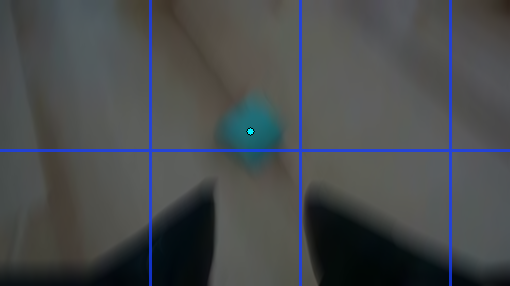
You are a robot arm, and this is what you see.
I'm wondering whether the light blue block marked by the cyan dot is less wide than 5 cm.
Yes.

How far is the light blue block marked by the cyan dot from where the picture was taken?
Approximately 20.0 cm.

